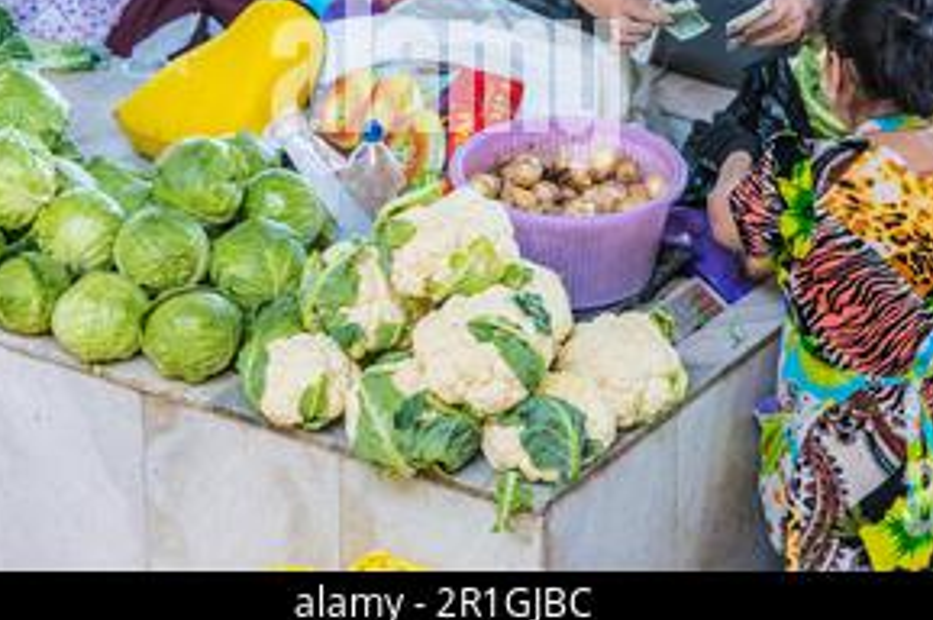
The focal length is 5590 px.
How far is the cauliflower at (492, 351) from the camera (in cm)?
944.9
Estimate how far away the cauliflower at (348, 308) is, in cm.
968.8
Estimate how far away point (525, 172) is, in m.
10.544
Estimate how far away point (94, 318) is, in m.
9.927
